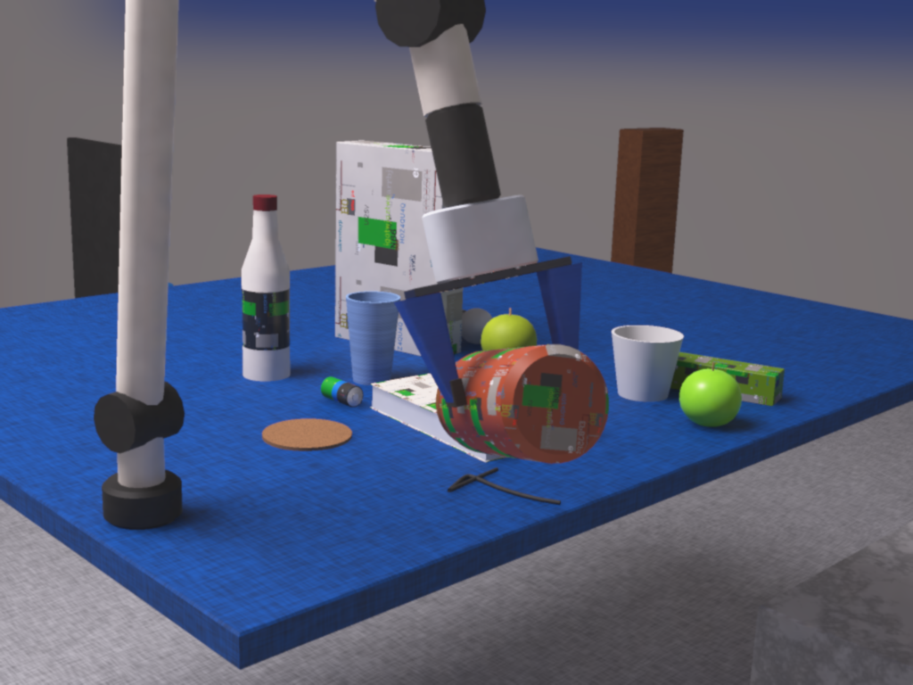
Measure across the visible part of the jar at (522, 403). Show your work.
True size ~ 7.1 cm
Edges: (522, 347), (522, 458)
Size in the image = 458 - 347 = 111 px
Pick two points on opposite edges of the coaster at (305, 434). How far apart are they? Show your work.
True size ~ 9.6 cm
Edges: (262, 434), (351, 434)
Size in the image = 351 - 262 = 89 px
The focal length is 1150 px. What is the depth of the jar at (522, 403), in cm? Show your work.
Distance = focal length * true size / size in the image = 1150 * 7.1 / 111 = 73.6 cm
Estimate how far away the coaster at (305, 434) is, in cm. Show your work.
Distance = focal length * true size / size in the image = 1150 * 9.6 / 89 = 124.0 cm
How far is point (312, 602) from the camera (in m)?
0.88
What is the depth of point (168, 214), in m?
0.95
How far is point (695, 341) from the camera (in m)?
1.74
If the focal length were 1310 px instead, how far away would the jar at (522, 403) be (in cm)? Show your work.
Distance = focal length * true size / size in the image = 1310 * 7.1 / 111 = 83.8 cm
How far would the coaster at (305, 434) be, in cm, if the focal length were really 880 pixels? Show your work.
Distance = focal length * true size / size in the image = 880 * 9.6 / 89 = 94.9 cm
